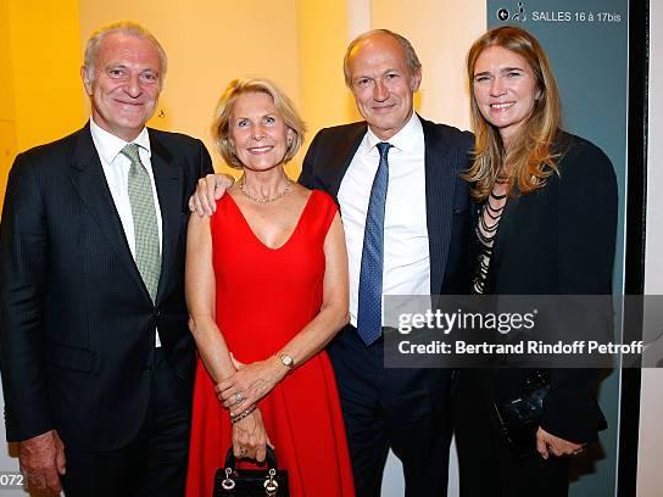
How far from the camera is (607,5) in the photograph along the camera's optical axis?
2.48 metres

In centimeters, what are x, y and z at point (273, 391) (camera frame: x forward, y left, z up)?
(212, 20, -48)

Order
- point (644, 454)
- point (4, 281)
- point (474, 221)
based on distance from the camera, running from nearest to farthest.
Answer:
point (4, 281)
point (474, 221)
point (644, 454)

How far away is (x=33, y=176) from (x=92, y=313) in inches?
17.6

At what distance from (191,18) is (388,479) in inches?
198

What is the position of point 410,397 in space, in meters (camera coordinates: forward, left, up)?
(2.27, -0.28, -0.54)

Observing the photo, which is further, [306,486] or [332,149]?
[332,149]

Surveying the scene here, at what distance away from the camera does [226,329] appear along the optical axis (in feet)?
6.85

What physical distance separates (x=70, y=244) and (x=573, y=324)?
1.55 meters

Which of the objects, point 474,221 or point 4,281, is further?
point 474,221

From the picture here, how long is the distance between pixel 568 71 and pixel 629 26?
285 mm

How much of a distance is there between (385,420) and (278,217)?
33.4 inches

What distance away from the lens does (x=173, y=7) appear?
6083 millimetres

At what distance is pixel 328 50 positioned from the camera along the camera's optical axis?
16.5 ft

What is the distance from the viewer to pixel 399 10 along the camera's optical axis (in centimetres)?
350

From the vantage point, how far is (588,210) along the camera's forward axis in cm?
187

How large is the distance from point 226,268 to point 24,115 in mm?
8488

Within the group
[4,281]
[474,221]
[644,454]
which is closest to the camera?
[4,281]

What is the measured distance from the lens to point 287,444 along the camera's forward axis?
83.2 inches

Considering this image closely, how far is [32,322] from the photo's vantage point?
1.89 m

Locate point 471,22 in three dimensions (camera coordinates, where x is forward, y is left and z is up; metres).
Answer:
(2.83, -0.62, 1.01)

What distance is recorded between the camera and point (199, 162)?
2290 mm

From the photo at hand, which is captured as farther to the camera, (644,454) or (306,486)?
(644,454)
